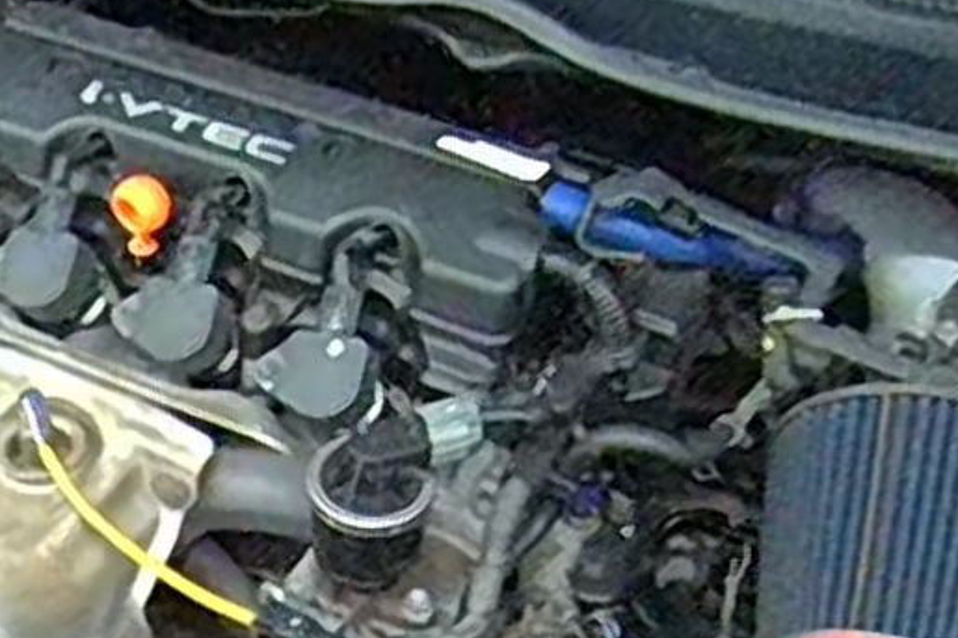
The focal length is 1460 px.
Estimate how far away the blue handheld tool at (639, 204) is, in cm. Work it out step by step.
Edge pixels: (459, 163), (842, 243)
Actual size across the view ≈ 19.9 cm
Size in the image = sqrt((842 - 459)^2 + (243 - 163)^2) = 391 px
Depth = focal length * actual size / size in the image = 1460 * 19.9 / 391 = 74.3 cm
